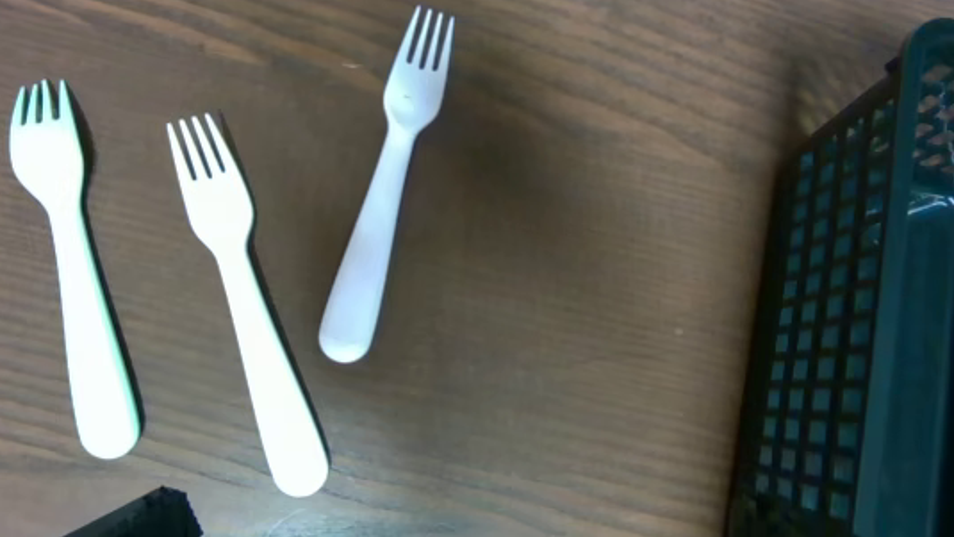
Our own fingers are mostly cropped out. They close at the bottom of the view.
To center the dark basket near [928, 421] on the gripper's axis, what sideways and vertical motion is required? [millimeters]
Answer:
It's 227 millimetres right and 95 millimetres down in the gripper's frame.
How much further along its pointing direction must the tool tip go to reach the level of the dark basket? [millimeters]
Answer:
156 millimetres or so.
